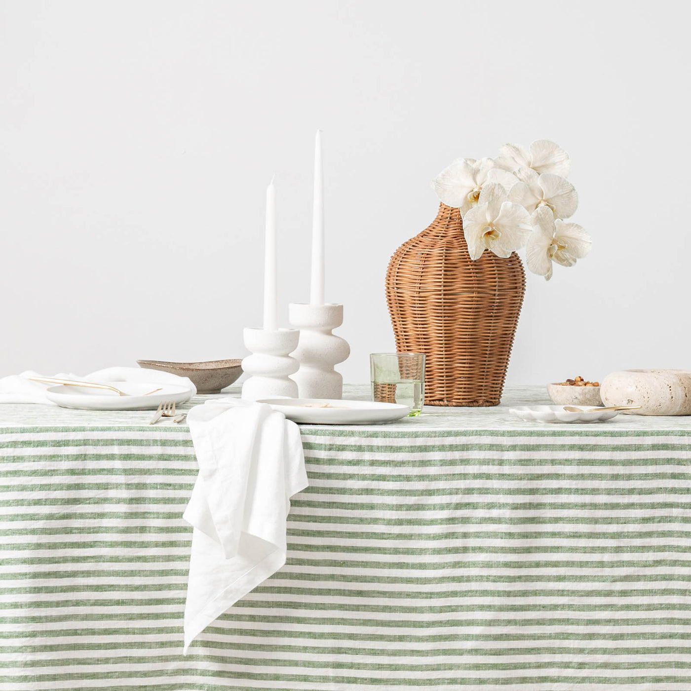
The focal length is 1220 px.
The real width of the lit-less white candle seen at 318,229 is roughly 0.02 m.
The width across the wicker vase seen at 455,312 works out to 0.22 m.
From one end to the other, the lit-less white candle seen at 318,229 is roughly 0.29 m.
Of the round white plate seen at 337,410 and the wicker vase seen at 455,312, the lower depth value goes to the round white plate.
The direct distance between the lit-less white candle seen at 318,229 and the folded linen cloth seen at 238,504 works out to 0.56 m.
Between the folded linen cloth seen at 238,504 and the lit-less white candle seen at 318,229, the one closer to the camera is the folded linen cloth.
